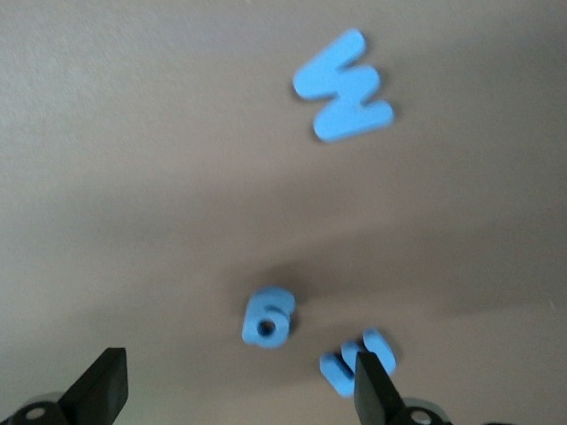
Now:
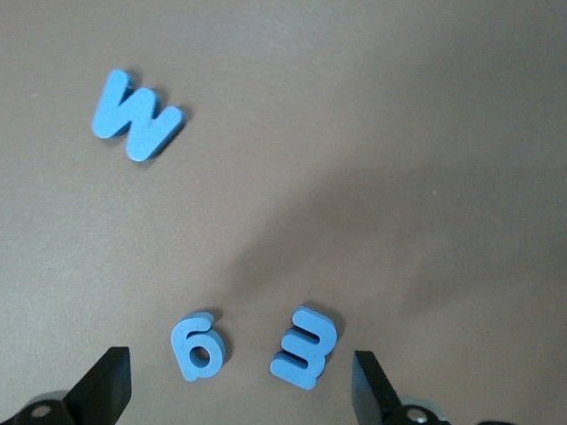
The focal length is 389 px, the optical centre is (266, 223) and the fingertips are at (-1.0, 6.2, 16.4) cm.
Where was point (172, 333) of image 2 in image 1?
[253, 296]
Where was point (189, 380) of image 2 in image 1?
[245, 341]
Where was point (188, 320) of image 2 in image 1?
[274, 294]
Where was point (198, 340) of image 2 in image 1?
[273, 316]
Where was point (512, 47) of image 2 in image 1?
out of view
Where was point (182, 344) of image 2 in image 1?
[257, 310]
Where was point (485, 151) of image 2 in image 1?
out of view
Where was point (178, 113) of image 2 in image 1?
[389, 114]
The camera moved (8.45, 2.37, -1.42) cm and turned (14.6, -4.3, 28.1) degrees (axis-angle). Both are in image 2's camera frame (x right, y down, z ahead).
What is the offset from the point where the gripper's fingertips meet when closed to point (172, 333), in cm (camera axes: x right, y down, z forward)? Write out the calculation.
Match in image 1: (253, 296)
Lens distortion: small
Without the rotation = (253, 296) rotated by (-14.6, 4.3, -28.1) degrees = (346, 392)
Disparity in x = 346 - 172 = 174 px
Pixels from centre = 346 - 266 = 80 px
Depth = (focal length · move right - pixels from centre · move ahead) / disparity = (389 · 8.45 - 80 · (-1.42)) / 174 = (3287.05 - (-113.6)) / 174 = 3400.65 / 174 = 19.5 cm
Right of the camera = (x - centre x) · depth / focal length = (172 - 266) · 19.5 / 389 = -4.7 cm
Down from the camera = (y - centre y) · depth / focal length = (333 - 223) · 19.5 / 389 = 5.5 cm
From the fingertips = (right, down, depth) - fingertips = (-4.7, 5.5, 19.5) - (-1.0, 6.2, 16.4) = (-3.7, -0.7, 3.1) cm
Between the fingers? no
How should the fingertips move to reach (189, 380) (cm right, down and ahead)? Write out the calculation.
Match in image 1: (245, 341)
Lens distortion: small
Without the rotation = (245, 341) rotated by (-14.6, 4.3, -28.1) degrees = (364, 446)
Disparity in x = 364 - 189 = 175 px
Pixels from centre = 364 - 266 = 98 px
Depth = (focal length · move right - pixels from centre · move ahead) / disparity = (389 · 8.45 - 98 · (-1.42)) / 175 = (3287.05 - (-139.16)) / 175 = 3426.21 / 175 = 19.6 cm
Right of the camera = (x - centre x) · depth / focal length = (189 - 266) · 19.6 / 389 = -3.9 cm
Down from the camera = (y - centre y) · depth / focal length = (380 - 223) · 19.6 / 389 = 7.9 cm
From the fingertips = (right, down, depth) - fingertips = (-3.9, 7.9, 19.6) - (-1.0, 6.2, 16.4) = (-2.9, 1.7, 3.2) cm
Between the fingers? no
